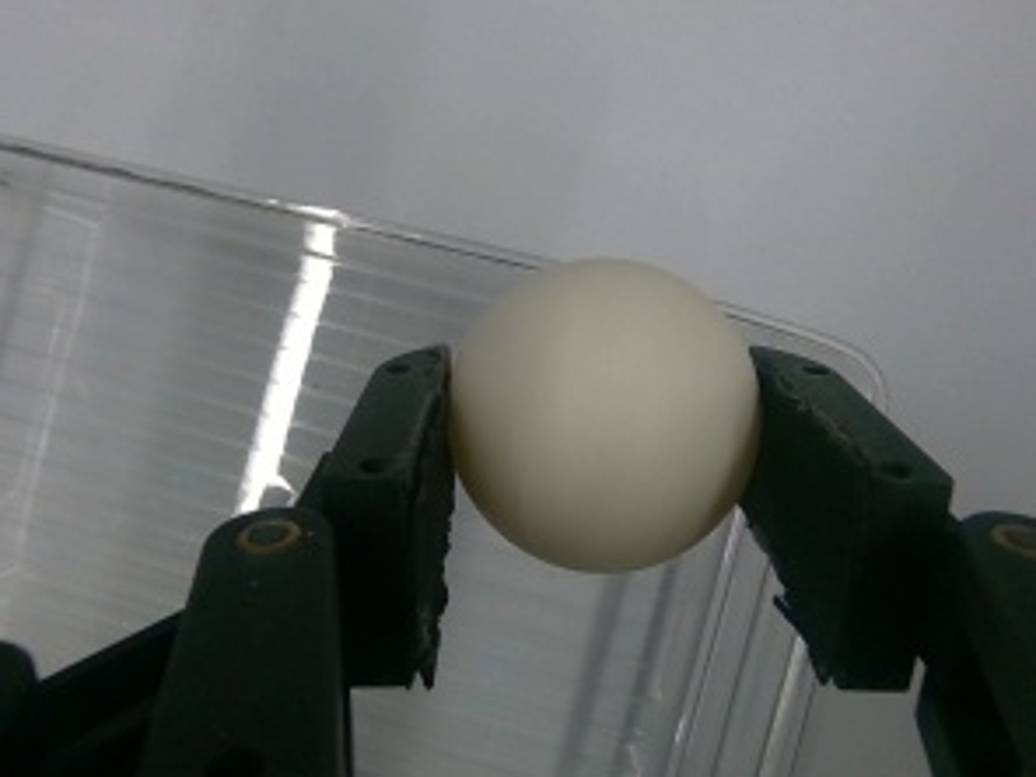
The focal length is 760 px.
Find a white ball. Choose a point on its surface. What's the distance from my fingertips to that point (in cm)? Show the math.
Where the fingertips would meet: pixel (596, 411), depth ~ 11.4 cm
White ball: pixel (600, 383), depth ~ 7.7 cm
Ahead = object depth - fingertip depth = 7.7 - 11.4 = -3.7 cm
Right of the fingertips ~ -0.3 cm
Down from the fingertips ~ -0.5 cm
Total distance = sqrt(ahead**2 + right**2 + down**2) = sqrt((-3.7)**2 + (-0.3)**2 + (-0.5)**2) = 3.7 cm
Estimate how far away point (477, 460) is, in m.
0.08
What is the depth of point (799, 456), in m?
0.07
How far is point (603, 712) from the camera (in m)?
0.23
